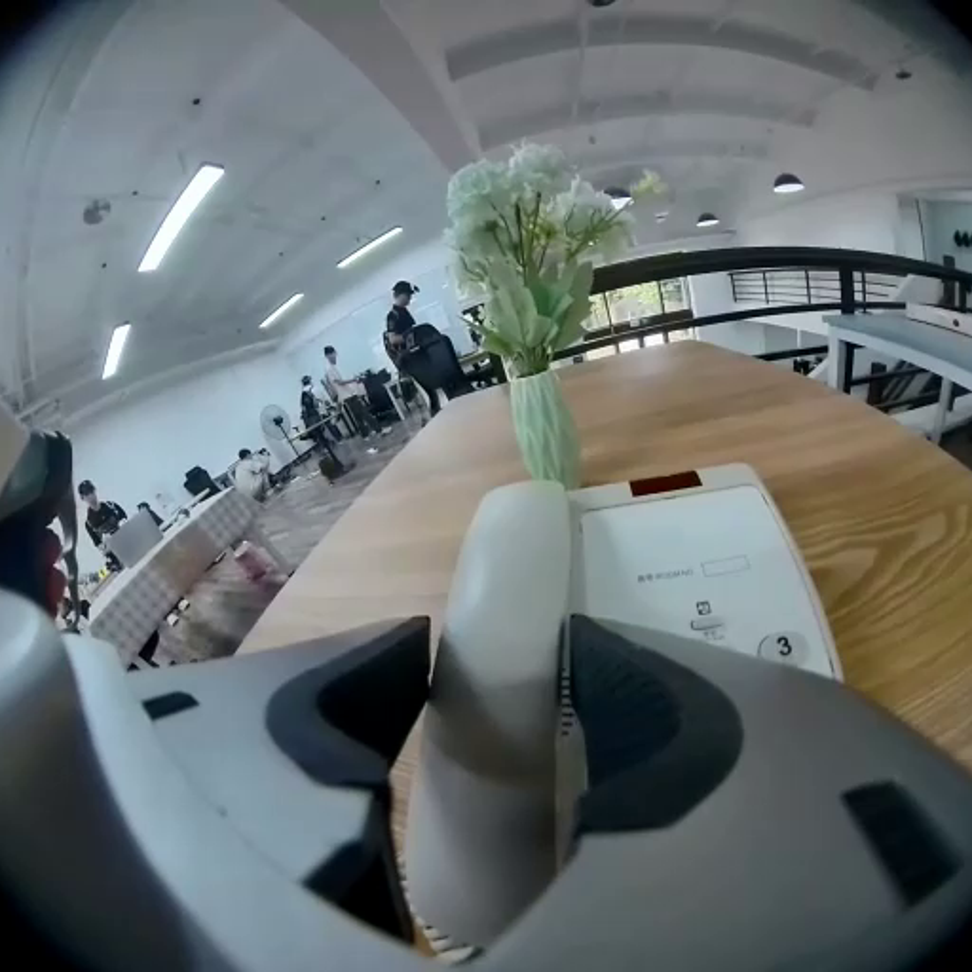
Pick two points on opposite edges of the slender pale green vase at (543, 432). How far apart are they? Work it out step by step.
Physical span ≈ 5.1 cm
Opposite edges: (516, 440), (573, 425)
Span in pixels = sqrt((573 - 516)^2 + (440 - 425)^2) = 59 px
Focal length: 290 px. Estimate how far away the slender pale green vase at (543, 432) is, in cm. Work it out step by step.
Distance = focal length * physical span / span in pixels = 290 * 5.1 / 59 = 25.1 cm
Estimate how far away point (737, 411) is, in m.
0.309
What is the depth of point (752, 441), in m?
0.249
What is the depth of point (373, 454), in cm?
377.1
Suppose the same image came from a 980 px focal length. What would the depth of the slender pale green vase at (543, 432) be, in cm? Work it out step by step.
Distance = focal length * physical span / span in pixels = 980 * 5.1 / 59 = 84.7 cm
